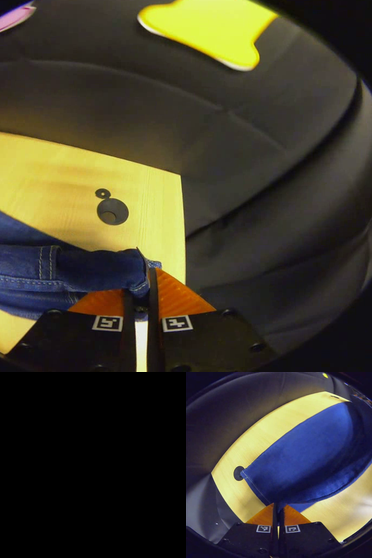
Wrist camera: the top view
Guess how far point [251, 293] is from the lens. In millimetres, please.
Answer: About 436 mm
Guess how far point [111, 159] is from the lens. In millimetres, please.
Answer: About 422 mm
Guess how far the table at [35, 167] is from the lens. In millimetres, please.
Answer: About 285 mm
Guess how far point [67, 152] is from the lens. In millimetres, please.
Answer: About 360 mm
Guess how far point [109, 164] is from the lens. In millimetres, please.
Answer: About 408 mm
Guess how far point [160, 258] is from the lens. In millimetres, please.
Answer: About 324 mm
